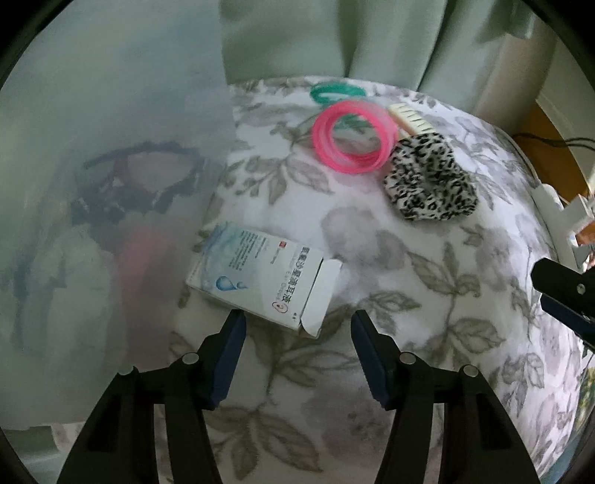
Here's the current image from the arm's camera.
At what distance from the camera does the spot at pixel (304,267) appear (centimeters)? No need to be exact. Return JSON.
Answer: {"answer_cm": 12}
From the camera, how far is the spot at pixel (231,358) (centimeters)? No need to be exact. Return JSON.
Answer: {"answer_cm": 9}
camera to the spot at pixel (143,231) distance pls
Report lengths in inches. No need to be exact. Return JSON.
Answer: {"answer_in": 4}
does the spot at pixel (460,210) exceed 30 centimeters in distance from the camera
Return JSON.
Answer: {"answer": false}
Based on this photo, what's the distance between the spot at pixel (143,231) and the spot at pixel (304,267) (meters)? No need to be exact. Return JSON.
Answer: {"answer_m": 0.09}
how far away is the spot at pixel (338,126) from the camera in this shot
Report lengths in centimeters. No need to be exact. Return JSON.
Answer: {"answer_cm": 22}
